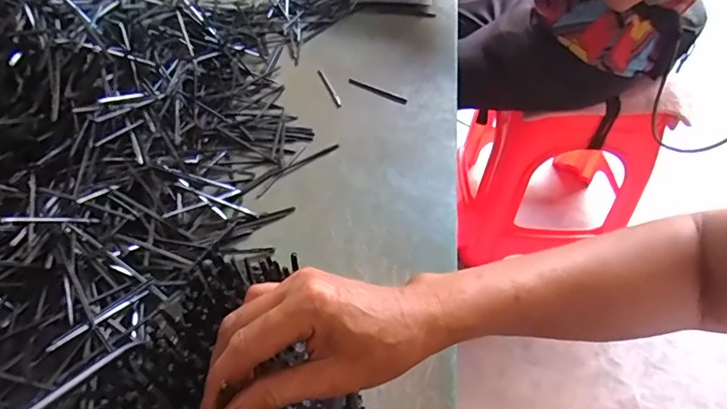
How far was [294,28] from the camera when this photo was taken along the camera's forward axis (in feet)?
2.674

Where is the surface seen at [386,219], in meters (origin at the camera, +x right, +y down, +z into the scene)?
(0.026, 0.016, 0.534)

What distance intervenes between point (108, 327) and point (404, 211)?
310mm

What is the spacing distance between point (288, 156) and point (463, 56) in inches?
17.02

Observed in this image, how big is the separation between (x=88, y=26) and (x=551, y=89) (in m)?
0.709

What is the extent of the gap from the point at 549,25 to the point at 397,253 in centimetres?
53.5

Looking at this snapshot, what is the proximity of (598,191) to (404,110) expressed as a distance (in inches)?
35.23

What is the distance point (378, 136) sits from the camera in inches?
24.84

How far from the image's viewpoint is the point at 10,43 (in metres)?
0.508

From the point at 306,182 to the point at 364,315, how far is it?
1.099 feet

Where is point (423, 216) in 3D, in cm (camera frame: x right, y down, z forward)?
(6.7, 1.3, 53.9)

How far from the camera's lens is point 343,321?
24.7 cm

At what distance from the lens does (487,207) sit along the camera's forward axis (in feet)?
3.660

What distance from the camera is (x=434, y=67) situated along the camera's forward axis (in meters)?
0.750

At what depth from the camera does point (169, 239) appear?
0.499 meters

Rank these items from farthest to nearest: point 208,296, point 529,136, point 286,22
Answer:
1. point 529,136
2. point 286,22
3. point 208,296

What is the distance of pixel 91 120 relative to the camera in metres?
0.511

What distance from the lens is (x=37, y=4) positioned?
0.538 metres

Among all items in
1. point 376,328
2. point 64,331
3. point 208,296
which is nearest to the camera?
point 376,328

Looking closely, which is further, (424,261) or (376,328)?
(424,261)

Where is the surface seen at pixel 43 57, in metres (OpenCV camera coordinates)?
(-0.338, -0.154, 0.512)

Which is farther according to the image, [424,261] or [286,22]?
[286,22]

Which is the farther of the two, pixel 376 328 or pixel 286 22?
pixel 286 22
